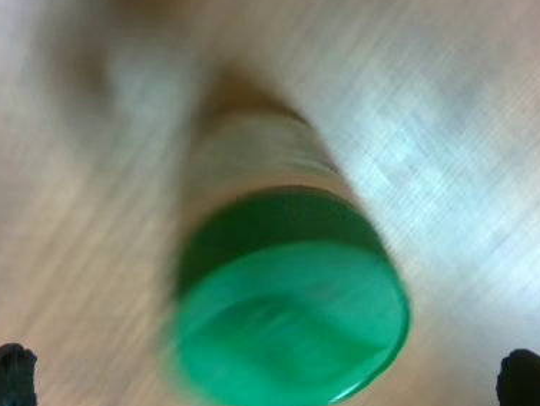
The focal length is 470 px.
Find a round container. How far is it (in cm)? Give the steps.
Position in the image: (292, 323)
Edges: (179, 260), (392, 268)
Size in the image = sqrt((392 - 179)^2 + (268 - 260)^2) = 213 px
True size: about 5.2 cm
Distance from the camera = focal length * true size / size in the image = 470 * 5.2 / 213 = 11.5 cm
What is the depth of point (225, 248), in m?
0.107
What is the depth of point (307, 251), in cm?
10.3
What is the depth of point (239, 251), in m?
0.104
